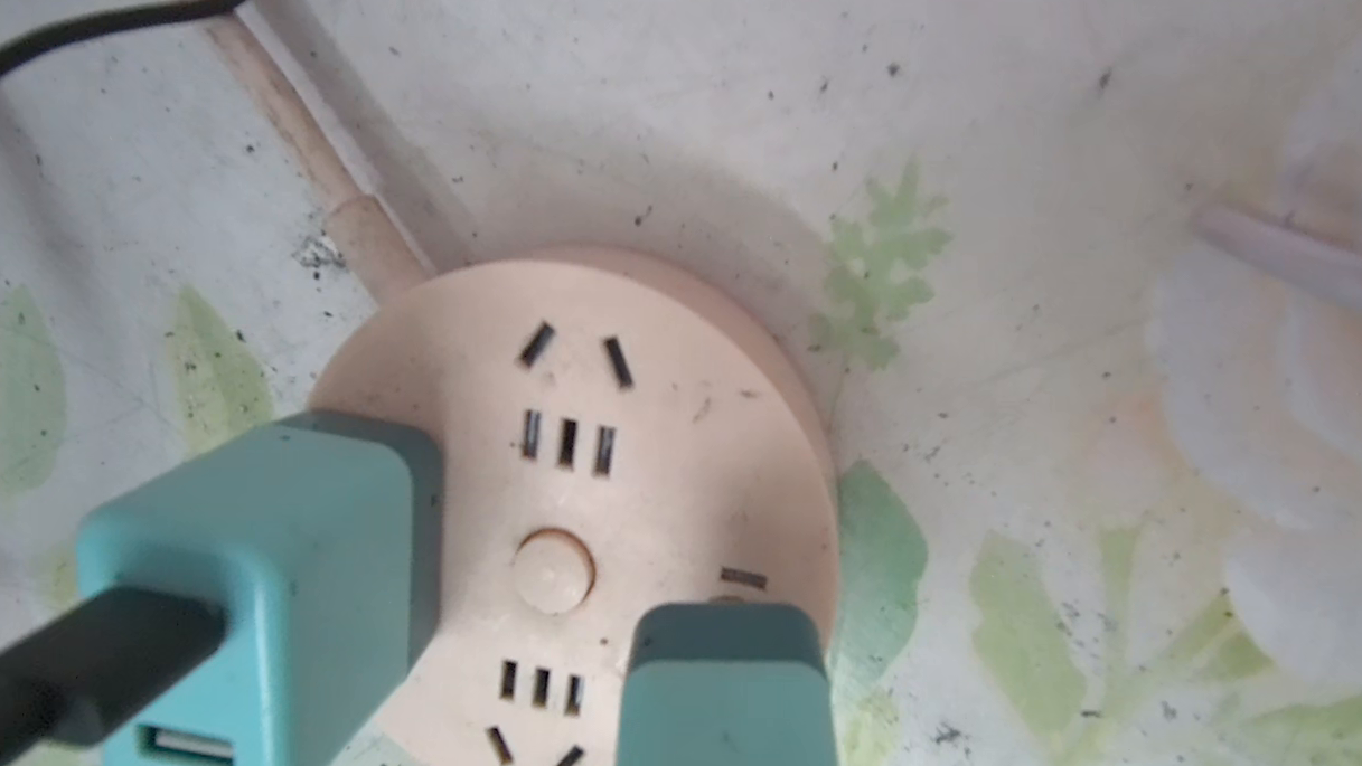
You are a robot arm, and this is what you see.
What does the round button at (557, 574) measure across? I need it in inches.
0.5

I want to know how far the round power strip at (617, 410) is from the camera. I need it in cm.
12.2

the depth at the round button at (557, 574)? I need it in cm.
12.9

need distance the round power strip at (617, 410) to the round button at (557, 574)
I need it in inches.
1.1

